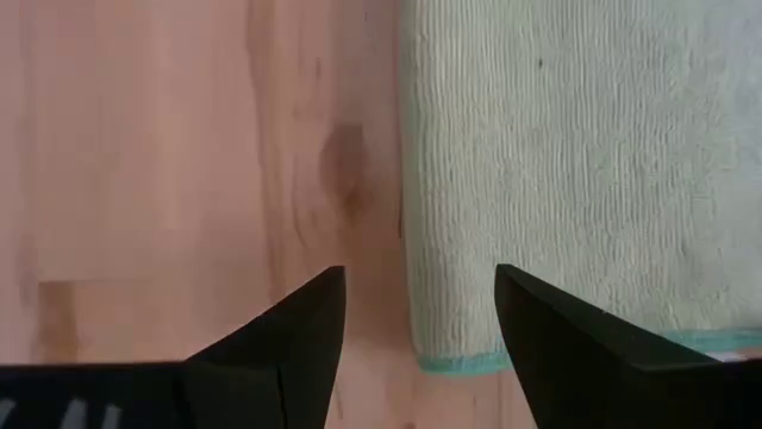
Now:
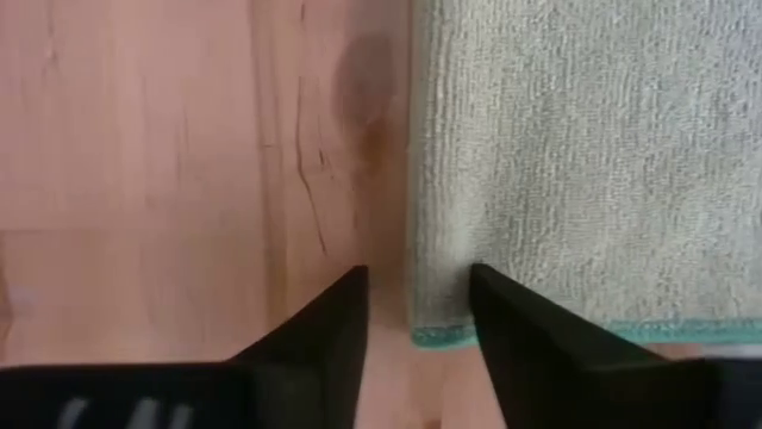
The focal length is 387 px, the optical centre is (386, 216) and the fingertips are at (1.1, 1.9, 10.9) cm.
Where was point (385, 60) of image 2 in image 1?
[357, 143]
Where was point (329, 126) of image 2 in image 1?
[317, 193]
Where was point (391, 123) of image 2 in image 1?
[364, 189]
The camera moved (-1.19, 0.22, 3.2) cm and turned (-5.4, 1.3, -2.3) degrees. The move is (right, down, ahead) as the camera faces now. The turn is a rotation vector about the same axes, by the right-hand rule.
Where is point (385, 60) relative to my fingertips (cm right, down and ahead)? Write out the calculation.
Same point in image 1: (357, 143)
Lens distortion: small
Corrected for the turn = (357, 143) rotated by (5.4, -1.3, 2.3) degrees = (351, 103)
Parallax in y = 103 - 60 = 43 px
Pixels from centre = 103 - 216 = -113 px
Depth = (focal length · move down - pixels from centre · move ahead) / parallax = (387 · 0.22 - (-113) · 3.2) / 43 = (85.14 - (-361.6)) / 43 = 446.74 / 43 = 10.4 cm
Right of the camera = (x - centre x) · depth / focal length = (385 - 386) · 10.4 / 387 = 0.0 cm
Down from the camera = (y - centre y) · depth / focal length = (60 - 216) · 10.4 / 387 = -4.2 cm
From the fingertips = (right, down, depth) - fingertips = (0.0, -4.2, 10.4) - (1.1, 1.9, 10.9) = (-1.1, -6.1, -0.5) cm
Would the fingertips close on that exact spot? no
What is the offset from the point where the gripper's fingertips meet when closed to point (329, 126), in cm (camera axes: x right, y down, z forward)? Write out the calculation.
Same point in image 1: (317, 193)
Lens distortion: small
Corrected for the turn = (317, 193) rotated by (5.4, -1.3, 2.3) degrees = (309, 153)
Parallax in y = 153 - 126 = 27 px
Pixels from centre = 153 - 216 = -63 px
Depth = (focal length · move down - pixels from centre · move ahead) / parallax = (387 · 0.22 - (-63) · 3.2) / 27 = (85.14 - (-201.6)) / 27 = 286.74 / 27 = 10.6 cm
Right of the camera = (x - centre x) · depth / focal length = (329 - 386) · 10.6 / 387 = -1.6 cm
Down from the camera = (y - centre y) · depth / focal length = (126 - 216) · 10.6 / 387 = -2.5 cm
From the fingertips = (right, down, depth) - fingertips = (-1.6, -2.5, 10.6) - (1.1, 1.9, 10.9) = (-2.7, -4.4, -0.3) cm
Would the fingertips close on that exact spot? no
